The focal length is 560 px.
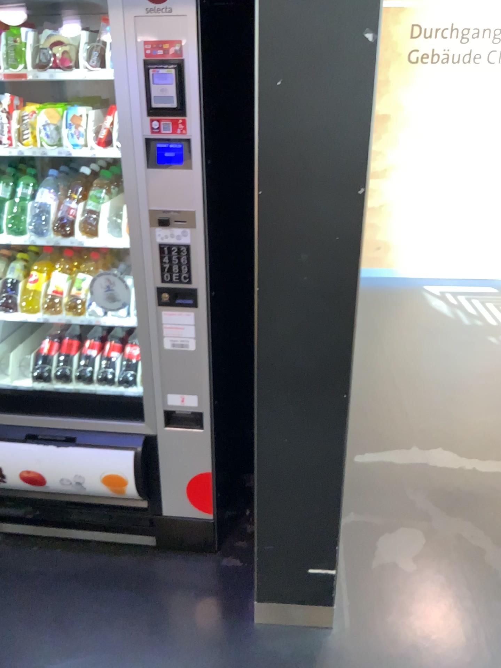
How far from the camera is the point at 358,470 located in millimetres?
2465

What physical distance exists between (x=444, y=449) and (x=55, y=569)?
1726mm

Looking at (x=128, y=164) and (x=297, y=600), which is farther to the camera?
(x=297, y=600)

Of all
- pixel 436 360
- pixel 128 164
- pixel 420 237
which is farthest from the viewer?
pixel 420 237

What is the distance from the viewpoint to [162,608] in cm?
182

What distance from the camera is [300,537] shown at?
164 centimetres

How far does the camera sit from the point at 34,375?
212cm

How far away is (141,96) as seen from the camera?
4.68 feet

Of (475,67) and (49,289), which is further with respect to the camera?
(475,67)

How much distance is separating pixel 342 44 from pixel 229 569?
1666mm

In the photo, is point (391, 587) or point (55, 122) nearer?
point (55, 122)

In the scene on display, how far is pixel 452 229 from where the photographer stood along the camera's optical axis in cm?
471

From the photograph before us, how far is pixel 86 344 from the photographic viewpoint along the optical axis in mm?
2027

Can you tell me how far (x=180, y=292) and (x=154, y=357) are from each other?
23cm

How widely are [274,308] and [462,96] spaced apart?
12.3 feet

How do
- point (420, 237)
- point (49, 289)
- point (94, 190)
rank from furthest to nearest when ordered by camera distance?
point (420, 237)
point (49, 289)
point (94, 190)

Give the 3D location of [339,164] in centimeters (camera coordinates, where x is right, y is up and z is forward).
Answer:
(19, 36, 119)

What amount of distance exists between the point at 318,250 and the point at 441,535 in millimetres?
1385

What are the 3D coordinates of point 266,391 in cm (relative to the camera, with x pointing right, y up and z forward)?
(4, -15, 143)

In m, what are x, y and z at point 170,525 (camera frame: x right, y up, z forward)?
(-0.29, -0.69, 2.03)

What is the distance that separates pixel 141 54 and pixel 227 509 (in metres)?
1.58

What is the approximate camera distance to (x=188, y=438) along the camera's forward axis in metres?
1.85

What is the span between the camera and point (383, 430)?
275 cm
